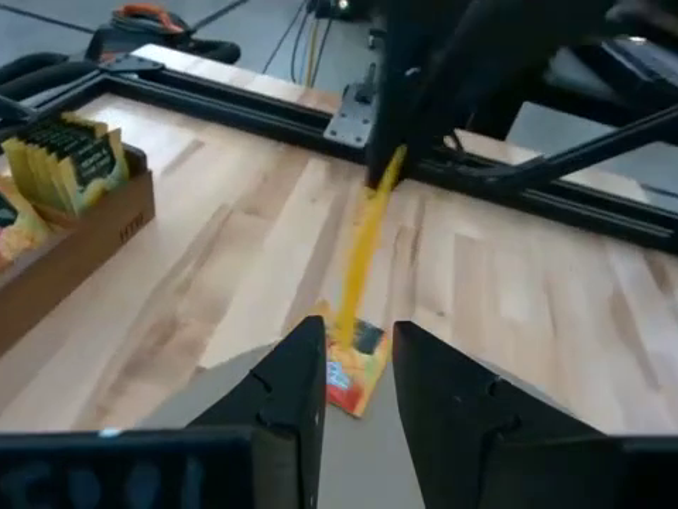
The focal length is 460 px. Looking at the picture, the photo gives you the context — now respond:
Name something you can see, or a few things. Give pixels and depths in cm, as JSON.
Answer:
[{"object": "wooden box", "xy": [23, 270], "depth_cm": 28.0}]

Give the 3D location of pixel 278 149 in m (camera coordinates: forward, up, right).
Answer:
(0.545, 0.125, -0.072)

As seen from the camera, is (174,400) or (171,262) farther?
(171,262)

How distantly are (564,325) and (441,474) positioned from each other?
384 mm

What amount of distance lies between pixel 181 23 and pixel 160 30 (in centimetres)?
10.9

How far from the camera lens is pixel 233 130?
0.55m

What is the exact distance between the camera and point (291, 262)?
0.40 meters

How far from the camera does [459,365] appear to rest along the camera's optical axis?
0.08 meters

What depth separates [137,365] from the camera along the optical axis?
298 millimetres

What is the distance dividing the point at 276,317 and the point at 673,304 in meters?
0.40

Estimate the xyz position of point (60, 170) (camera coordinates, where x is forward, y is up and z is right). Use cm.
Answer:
(31.1, 5.9, -19.5)

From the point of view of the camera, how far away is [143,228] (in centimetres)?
39.7

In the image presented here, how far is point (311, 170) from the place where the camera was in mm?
524

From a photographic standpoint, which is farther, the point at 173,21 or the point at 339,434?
the point at 173,21

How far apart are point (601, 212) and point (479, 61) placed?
491mm

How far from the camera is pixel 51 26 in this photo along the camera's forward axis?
282.3 cm

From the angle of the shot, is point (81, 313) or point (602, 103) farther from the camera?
point (602, 103)

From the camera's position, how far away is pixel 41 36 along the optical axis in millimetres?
2693
